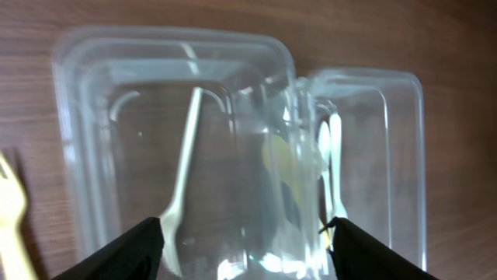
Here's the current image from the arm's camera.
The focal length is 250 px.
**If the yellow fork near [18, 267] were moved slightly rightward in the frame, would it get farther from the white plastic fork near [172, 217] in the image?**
no

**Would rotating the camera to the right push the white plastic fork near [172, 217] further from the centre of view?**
yes

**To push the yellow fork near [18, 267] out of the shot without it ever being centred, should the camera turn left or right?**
right

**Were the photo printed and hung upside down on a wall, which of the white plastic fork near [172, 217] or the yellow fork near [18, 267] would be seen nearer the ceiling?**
the yellow fork

